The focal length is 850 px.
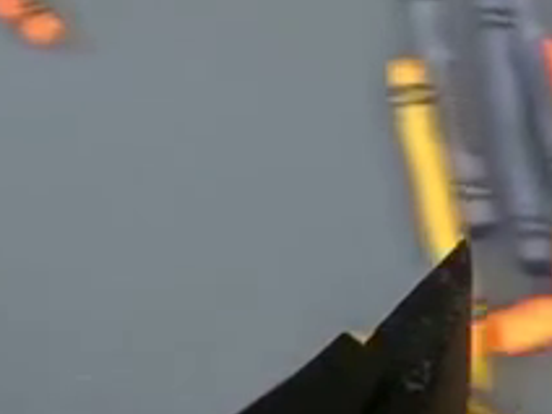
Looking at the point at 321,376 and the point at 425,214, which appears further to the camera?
the point at 425,214

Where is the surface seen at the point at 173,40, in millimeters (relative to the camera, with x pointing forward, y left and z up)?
(261, 30, 51)

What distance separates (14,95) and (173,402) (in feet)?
0.34

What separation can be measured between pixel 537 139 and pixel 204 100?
3.85 inches

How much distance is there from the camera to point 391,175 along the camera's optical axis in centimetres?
23.7

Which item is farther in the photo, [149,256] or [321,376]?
[149,256]

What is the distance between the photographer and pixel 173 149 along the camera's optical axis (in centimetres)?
25.4

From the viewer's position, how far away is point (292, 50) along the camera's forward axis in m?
0.25

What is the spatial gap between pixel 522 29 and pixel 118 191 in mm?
125

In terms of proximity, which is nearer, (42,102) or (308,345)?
(308,345)

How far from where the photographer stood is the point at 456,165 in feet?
0.74

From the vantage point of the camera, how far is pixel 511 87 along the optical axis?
0.23 meters

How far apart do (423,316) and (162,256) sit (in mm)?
175

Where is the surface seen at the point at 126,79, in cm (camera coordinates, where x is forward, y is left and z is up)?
(26.2, 4.3, 3.9)

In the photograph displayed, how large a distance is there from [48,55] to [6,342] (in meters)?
0.08

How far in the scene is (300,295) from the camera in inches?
9.32

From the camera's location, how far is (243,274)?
242mm

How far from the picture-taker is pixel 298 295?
237 millimetres

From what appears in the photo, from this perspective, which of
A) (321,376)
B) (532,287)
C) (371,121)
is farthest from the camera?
(371,121)

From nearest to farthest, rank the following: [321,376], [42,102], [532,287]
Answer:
[321,376] → [532,287] → [42,102]

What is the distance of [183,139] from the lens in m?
0.25

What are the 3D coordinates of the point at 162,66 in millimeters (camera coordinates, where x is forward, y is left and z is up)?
(260, 33, 42)
